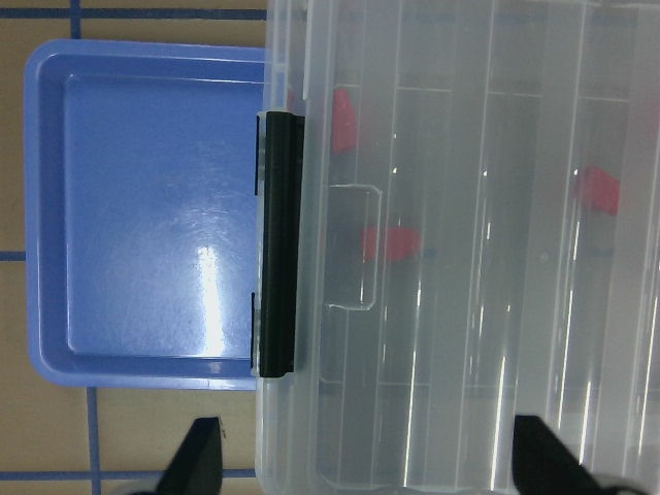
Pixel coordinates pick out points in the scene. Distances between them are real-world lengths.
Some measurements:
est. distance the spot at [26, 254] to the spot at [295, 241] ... 30.6 cm
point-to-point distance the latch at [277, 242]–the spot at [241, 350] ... 22.1 cm
